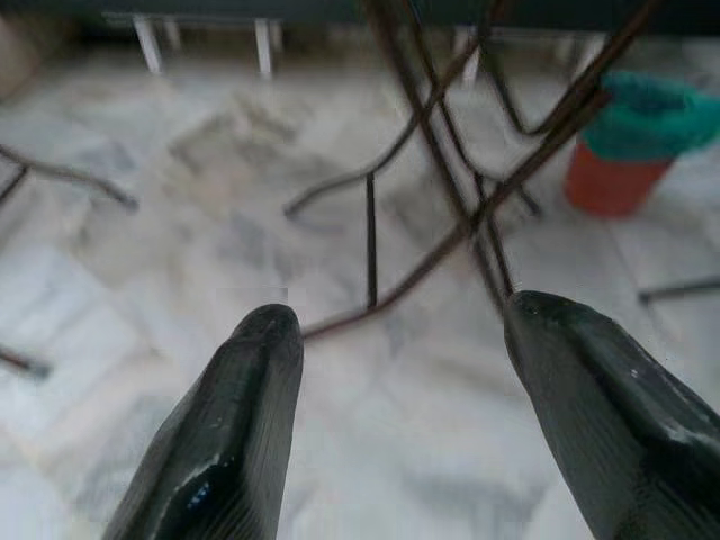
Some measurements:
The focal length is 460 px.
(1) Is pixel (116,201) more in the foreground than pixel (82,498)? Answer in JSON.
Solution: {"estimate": false}
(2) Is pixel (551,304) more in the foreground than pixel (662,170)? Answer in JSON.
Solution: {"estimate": true}
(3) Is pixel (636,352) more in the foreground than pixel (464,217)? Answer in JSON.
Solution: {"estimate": true}
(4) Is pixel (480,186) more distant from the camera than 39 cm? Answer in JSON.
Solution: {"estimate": true}
